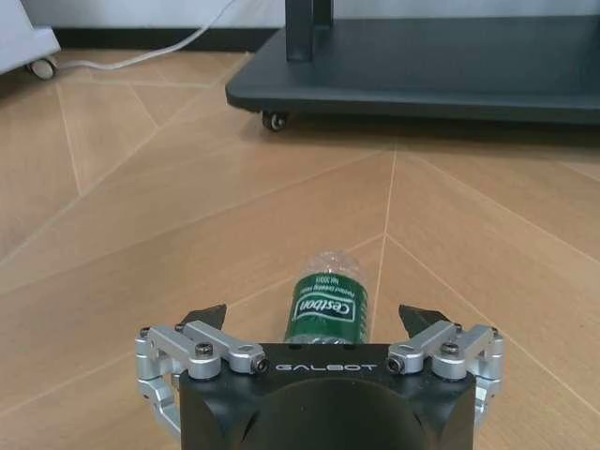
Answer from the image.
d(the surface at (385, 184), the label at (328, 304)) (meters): 0.278
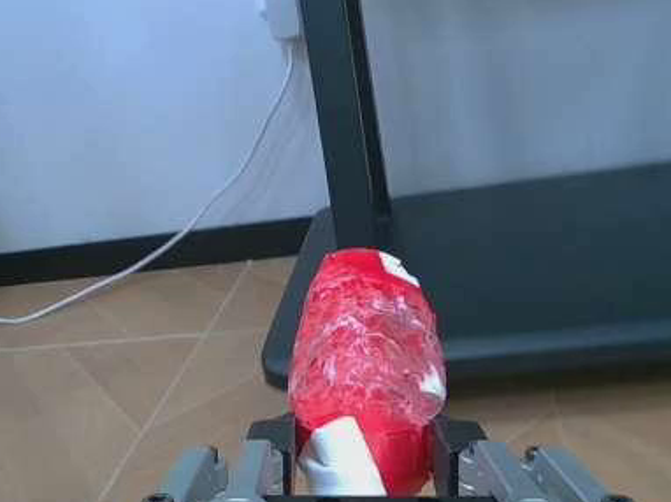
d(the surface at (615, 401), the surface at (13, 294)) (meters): 0.927
